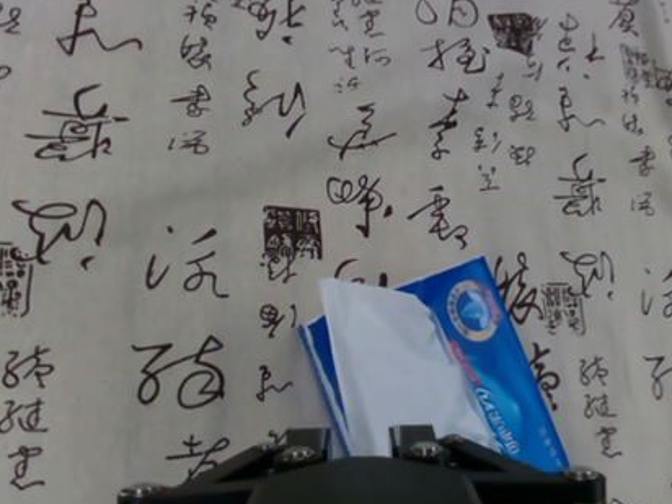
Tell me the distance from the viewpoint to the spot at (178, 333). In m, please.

0.343 metres

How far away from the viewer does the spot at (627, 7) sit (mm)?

528 millimetres

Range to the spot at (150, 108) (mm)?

371 millimetres

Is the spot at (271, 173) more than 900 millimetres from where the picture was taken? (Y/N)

N

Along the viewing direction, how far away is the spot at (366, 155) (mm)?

410 millimetres

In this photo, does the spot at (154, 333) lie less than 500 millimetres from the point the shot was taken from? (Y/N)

Y

